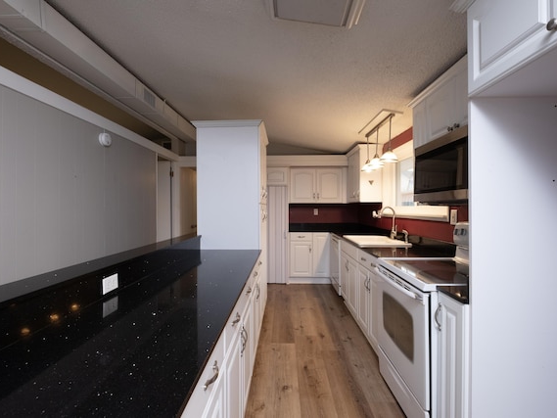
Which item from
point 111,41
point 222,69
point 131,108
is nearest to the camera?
point 111,41

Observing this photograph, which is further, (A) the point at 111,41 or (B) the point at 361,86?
(B) the point at 361,86

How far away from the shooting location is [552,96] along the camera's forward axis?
1142 millimetres

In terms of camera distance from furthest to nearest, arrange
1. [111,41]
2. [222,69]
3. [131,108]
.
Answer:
1. [131,108]
2. [222,69]
3. [111,41]

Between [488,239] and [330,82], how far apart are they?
1582 mm

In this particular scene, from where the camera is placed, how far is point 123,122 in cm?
356

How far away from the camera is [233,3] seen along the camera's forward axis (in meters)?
1.36

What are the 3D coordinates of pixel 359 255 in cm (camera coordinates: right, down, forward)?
(83, 47, 270)

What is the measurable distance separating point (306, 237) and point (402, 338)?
2769 mm

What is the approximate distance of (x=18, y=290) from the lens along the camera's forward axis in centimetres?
83

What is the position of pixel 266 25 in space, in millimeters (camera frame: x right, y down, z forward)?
(-72, -1073, 1521)

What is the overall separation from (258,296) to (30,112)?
6.56 feet

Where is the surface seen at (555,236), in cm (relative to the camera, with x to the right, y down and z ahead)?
(117, 12, 115)

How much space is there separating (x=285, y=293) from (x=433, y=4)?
3.54 m

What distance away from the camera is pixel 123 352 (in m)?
0.74

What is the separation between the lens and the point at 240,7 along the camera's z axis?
1386mm

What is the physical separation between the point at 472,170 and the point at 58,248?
238cm

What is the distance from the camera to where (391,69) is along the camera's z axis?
6.08 feet

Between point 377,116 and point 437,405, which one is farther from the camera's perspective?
point 377,116

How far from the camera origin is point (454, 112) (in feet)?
5.62

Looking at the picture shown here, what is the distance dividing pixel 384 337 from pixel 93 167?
2568 millimetres

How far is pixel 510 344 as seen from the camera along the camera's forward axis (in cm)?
115
